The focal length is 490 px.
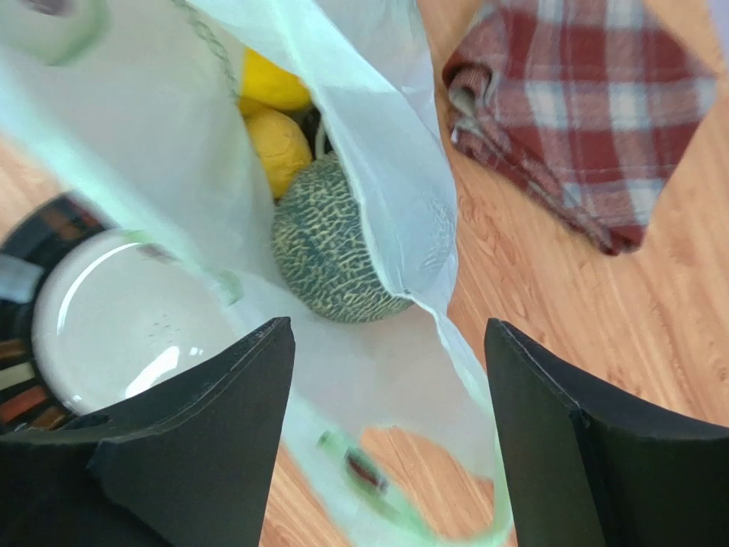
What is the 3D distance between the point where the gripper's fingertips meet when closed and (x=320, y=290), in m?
0.155

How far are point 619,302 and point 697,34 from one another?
29.0 centimetres

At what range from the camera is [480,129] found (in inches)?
15.53

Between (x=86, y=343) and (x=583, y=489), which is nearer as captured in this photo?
(x=583, y=489)

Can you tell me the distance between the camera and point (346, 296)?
300mm

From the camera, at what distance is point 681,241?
503 millimetres

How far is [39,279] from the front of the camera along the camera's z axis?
1.111 feet

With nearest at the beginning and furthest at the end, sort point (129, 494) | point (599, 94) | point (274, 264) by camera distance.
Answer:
1. point (129, 494)
2. point (274, 264)
3. point (599, 94)

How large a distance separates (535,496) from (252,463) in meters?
0.060

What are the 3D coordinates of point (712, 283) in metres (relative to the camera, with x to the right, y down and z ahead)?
(0.388, 0.011, 0.520)

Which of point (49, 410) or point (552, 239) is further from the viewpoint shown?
point (552, 239)

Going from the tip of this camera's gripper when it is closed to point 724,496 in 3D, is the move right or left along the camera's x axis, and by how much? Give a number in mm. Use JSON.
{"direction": "right", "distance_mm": 27}

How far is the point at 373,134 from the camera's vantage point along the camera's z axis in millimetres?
241

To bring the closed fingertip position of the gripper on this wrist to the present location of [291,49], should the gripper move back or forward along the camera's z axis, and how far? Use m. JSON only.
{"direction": "forward", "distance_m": 0.058}

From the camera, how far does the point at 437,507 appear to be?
45.4cm

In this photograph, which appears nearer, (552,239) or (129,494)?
(129,494)

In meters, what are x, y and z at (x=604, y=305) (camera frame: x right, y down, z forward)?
(0.244, 0.033, 0.483)

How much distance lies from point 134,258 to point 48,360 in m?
0.089

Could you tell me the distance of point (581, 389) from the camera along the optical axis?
8.7 cm

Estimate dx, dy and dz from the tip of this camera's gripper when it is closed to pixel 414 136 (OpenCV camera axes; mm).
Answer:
(19, -90, 111)

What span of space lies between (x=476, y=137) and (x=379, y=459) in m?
0.291

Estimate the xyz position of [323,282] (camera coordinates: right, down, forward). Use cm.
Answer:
(-2.4, 0.6, 29.7)

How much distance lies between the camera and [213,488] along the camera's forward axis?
0.087m

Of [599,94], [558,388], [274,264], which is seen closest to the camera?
[558,388]

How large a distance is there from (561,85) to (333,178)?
255 mm

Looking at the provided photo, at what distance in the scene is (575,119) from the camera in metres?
0.424

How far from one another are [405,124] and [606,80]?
0.288m
